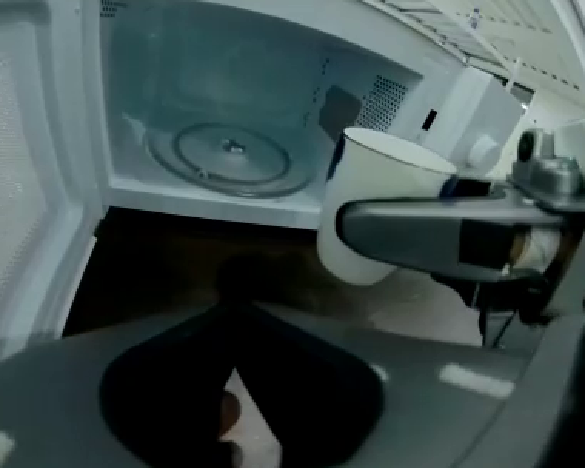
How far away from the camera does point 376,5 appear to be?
0.407 ft

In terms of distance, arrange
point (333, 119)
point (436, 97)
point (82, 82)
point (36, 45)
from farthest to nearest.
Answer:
point (333, 119) → point (436, 97) → point (82, 82) → point (36, 45)

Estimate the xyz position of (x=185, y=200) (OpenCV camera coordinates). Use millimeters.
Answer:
(-104, -31, 209)

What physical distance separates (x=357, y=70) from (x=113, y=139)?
303 millimetres

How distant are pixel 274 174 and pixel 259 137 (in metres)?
0.11

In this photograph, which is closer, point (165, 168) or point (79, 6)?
point (79, 6)

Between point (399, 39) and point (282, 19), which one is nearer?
point (282, 19)

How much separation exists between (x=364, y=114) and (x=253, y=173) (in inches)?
6.10

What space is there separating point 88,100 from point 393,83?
11.17 inches

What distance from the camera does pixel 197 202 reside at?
214 mm

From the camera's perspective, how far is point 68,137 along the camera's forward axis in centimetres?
10.0

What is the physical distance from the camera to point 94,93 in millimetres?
108

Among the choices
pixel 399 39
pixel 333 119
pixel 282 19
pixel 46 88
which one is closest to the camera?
pixel 46 88

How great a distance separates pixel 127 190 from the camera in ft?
0.60

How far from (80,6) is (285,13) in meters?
0.14

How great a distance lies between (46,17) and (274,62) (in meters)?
0.37

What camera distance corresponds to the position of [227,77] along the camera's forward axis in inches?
13.26

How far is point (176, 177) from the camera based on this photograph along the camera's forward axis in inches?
8.61

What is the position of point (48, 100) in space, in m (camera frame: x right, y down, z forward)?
(-0.136, -0.072, 0.071)

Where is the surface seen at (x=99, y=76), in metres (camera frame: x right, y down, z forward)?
(-0.134, -0.111, 0.104)

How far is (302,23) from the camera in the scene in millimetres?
127

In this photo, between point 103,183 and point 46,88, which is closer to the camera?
point 46,88

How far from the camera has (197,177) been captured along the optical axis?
23.3cm
